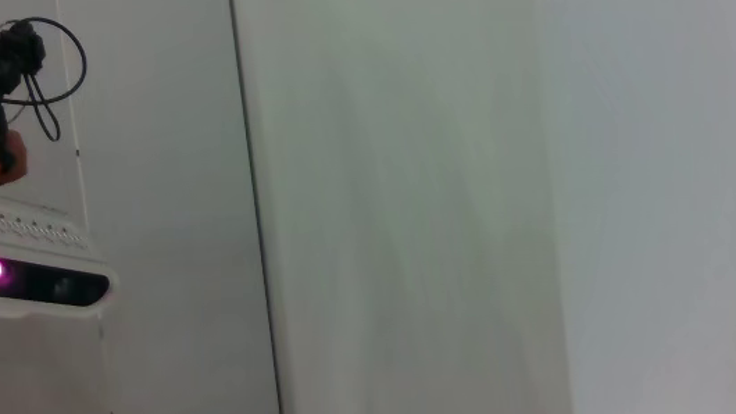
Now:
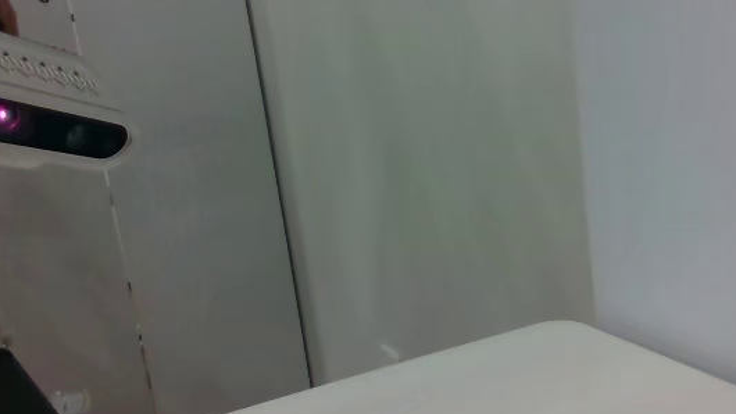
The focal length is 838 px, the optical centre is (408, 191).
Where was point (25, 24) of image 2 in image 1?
[33, 162]
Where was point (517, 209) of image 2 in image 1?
[502, 354]
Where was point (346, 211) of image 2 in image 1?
[335, 348]
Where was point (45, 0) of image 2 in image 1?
[54, 139]
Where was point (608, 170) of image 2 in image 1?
[584, 327]
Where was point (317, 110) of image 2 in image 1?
[310, 246]
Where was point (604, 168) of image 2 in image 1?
[580, 326]
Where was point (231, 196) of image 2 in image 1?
[221, 329]
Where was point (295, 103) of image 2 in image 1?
[289, 238]
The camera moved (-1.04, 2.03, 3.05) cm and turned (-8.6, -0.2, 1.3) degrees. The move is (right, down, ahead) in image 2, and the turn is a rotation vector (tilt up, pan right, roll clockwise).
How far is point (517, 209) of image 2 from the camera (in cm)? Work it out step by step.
In image 1: (502, 354)
Lens distortion: small
With the camera's turn undone = (502, 354) rotated by (8.6, 0.2, -1.3) degrees = (506, 224)
Shift in y = 224 − 209 = 15 px
Pixels from centre = 224 − 191 = 33 px
Depth = (focal length × move down − pixels from centre × move ahead) / shift = (838 × 2.03 − 33 × 3.05) / 15 = (1701.14 − 100.65) / 15 = 1600.49 / 15 = 106.7 cm
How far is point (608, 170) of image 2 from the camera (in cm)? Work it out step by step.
In image 1: (584, 327)
Lens distortion: small
With the camera's turn undone = (584, 327) rotated by (8.6, 0.2, -1.3) degrees = (586, 196)
Shift in y = 196 − 170 = 26 px
Pixels from centre = 196 − 191 = 5 px
Depth = (focal length × move down − pixels from centre × move ahead) / shift = (838 × 2.03 − 5 × 3.05) / 26 = (1701.14 − 15.25) / 26 = 1685.89 / 26 = 64.8 cm
